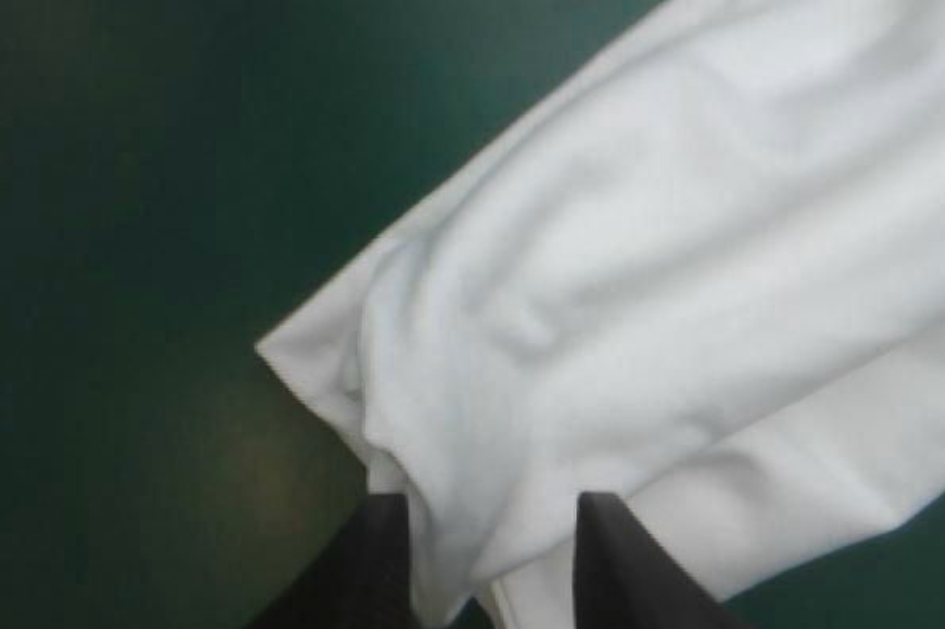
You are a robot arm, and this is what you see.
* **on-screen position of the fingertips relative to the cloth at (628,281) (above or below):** below
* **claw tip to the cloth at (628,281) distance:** 3.2 inches
